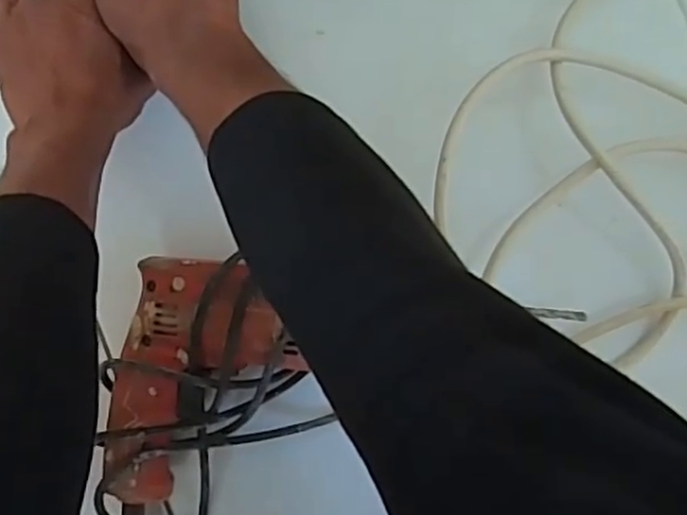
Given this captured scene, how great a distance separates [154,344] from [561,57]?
0.34 meters

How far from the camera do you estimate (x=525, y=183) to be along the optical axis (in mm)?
526

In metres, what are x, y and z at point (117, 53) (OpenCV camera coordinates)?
(-0.138, -0.127, 0.424)

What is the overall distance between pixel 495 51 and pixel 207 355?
31.0 centimetres

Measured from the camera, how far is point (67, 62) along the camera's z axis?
1.326 feet

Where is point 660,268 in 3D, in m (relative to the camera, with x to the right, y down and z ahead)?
(0.232, 0.008, 0.480)

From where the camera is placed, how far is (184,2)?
388 mm

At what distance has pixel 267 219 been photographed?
290mm

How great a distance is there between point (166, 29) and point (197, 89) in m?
0.07

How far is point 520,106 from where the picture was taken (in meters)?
0.53

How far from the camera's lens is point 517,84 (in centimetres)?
52.4

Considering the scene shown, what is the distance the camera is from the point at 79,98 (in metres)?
0.39

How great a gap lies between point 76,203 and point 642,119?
426 mm

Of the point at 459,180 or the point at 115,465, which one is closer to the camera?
the point at 115,465

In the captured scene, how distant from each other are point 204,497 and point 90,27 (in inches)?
12.97

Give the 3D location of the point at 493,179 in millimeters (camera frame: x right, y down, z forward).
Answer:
(122, -64, 534)

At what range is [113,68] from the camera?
41.8 centimetres

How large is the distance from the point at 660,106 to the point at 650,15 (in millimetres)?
72

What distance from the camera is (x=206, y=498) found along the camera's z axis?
504 mm
